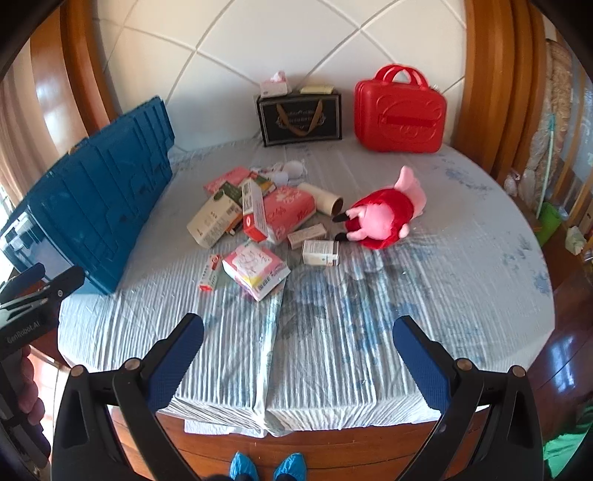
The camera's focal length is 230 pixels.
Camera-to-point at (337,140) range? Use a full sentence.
The camera sees the point at (337,140) at a depth of 73.1 cm.
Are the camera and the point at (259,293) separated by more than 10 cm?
Yes.
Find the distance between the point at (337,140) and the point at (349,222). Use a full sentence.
A string stretched from the point at (337,140) to the point at (349,222) would measure 46.4 cm.
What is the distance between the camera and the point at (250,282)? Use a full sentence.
The camera depth at the point at (250,282) is 33.9 cm.
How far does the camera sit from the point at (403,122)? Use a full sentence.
The distance between the camera and the point at (403,122) comes out to 54.7 cm.
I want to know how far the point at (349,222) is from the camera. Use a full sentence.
The camera is separated from the point at (349,222) by 41.4 cm.
